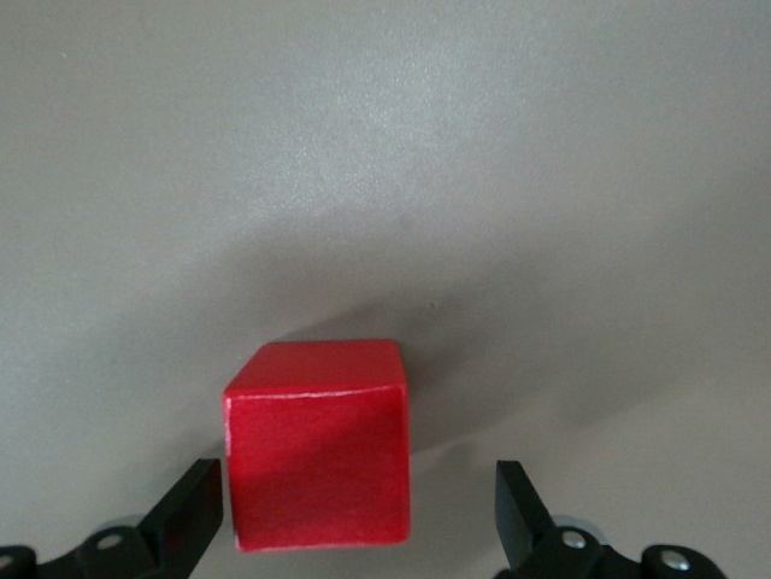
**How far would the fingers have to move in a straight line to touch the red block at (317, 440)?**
5.2 cm

